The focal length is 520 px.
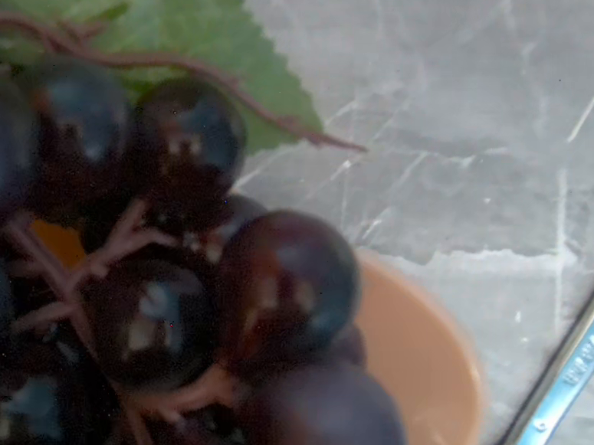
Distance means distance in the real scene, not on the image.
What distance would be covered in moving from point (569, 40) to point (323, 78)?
0.06 metres

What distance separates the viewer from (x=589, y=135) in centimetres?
16.6

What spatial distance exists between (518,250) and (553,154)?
24mm

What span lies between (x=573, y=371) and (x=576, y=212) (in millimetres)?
41

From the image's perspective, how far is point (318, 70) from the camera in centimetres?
14.6

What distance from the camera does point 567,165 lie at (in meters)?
0.17

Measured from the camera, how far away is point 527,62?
159mm

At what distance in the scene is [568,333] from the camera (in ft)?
0.58

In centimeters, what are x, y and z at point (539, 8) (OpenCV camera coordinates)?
(5.3, -4.7, 15.7)

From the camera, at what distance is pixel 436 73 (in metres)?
0.15

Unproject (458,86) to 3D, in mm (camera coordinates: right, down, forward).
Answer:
(37, -31, 156)

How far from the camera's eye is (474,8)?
15.3 centimetres

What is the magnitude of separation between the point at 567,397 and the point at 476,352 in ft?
0.09

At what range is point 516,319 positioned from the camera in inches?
6.76

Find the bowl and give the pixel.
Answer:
[426, 358]
